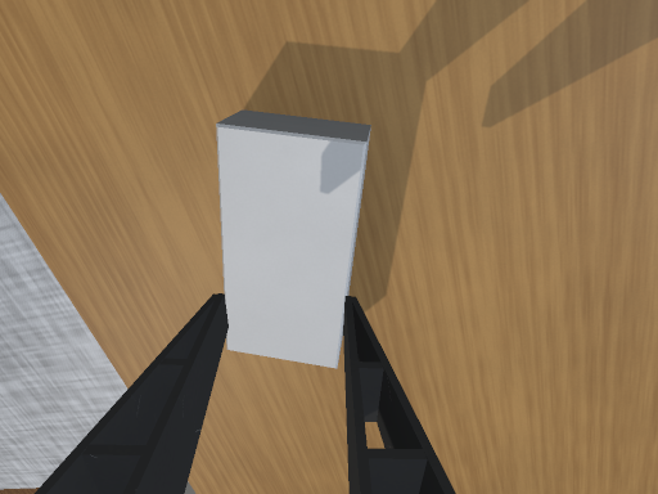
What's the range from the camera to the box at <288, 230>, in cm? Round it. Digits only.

13

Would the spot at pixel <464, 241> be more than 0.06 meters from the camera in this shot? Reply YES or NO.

YES

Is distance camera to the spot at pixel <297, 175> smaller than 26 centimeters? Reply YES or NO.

YES

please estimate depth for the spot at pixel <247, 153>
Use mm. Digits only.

124

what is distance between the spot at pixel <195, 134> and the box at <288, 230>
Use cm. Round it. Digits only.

5

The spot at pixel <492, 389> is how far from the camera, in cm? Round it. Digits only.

19

